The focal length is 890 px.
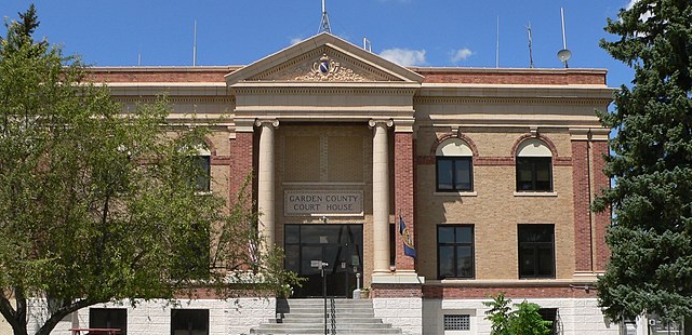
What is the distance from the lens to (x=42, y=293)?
23205 mm

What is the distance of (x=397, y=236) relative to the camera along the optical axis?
1160 inches

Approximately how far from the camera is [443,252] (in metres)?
31.0

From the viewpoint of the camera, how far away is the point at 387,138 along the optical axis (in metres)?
30.4

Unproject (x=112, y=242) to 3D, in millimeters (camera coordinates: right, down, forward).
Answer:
(-5297, 1708, 20096)

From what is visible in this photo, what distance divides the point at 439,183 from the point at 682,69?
35.7ft

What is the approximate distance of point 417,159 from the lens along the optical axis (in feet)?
102

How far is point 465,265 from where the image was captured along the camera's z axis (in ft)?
102

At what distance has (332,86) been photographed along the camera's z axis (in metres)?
29.9

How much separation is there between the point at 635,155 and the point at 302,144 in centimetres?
1269

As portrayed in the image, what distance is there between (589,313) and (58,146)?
61.5 ft

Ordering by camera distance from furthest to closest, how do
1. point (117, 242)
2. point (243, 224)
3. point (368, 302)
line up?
point (368, 302) > point (243, 224) > point (117, 242)

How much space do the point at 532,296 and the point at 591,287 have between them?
199 cm

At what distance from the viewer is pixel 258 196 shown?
29573 mm

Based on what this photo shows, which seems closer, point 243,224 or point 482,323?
point 243,224

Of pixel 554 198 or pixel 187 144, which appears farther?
pixel 554 198

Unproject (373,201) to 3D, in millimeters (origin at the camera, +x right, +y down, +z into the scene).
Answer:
(931, 1152, 30177)

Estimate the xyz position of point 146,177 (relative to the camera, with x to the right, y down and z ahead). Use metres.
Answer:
(-4.81, 0.25, 21.36)

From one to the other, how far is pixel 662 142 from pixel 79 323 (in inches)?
749

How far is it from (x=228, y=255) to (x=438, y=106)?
38.5ft

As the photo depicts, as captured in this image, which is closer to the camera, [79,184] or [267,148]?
[79,184]

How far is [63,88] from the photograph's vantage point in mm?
20551

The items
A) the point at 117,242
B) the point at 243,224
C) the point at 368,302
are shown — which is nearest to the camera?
the point at 117,242
